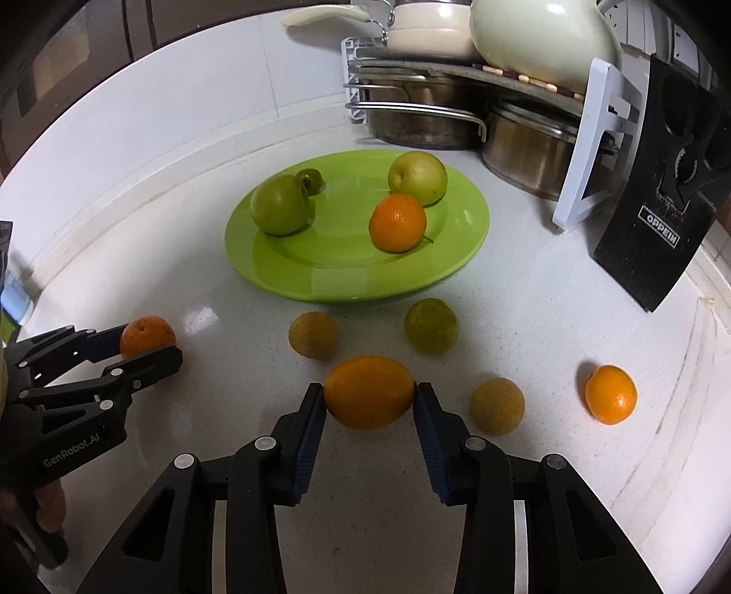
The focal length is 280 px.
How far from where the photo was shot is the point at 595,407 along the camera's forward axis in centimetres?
11.1

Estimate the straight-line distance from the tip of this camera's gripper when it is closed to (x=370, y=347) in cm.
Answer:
3.5

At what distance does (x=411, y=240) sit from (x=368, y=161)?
15.8 cm

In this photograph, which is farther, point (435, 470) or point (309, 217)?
point (309, 217)

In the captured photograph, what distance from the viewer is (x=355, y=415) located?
0.353ft

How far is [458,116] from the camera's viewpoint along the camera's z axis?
0.25m

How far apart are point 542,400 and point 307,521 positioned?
5.42 inches

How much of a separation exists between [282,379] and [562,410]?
0.16m

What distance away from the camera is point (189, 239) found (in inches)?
9.62

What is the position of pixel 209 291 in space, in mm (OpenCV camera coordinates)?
(-125, -18, 195)

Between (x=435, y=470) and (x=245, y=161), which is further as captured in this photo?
(x=245, y=161)

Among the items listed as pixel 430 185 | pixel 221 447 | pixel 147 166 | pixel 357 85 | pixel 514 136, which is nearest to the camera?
pixel 221 447

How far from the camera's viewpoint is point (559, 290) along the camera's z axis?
0.18 meters

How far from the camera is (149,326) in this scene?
0.442 feet

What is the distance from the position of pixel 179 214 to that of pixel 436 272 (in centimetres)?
32.0

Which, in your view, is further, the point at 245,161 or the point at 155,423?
the point at 245,161

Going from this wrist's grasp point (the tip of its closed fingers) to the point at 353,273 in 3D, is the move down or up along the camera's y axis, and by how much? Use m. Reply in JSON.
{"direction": "up", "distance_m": 0.062}

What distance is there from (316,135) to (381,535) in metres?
0.51

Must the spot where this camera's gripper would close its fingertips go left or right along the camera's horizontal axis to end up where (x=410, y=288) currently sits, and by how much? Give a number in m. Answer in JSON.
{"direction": "right", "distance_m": 0.022}

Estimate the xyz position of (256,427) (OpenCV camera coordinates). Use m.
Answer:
(-0.060, 0.060, 0.133)

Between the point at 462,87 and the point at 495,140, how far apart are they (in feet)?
0.29

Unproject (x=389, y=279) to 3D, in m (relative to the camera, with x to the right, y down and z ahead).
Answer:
(0.012, -0.021, 0.168)

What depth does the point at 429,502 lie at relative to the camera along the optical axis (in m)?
0.11

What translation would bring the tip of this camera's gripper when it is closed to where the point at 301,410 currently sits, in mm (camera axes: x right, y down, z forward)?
(-26, -1, -32)

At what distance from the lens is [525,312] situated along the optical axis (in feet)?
0.55

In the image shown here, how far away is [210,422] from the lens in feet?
0.44

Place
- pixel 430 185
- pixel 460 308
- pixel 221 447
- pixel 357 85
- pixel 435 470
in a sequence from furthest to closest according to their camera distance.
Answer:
pixel 357 85 → pixel 430 185 → pixel 460 308 → pixel 221 447 → pixel 435 470
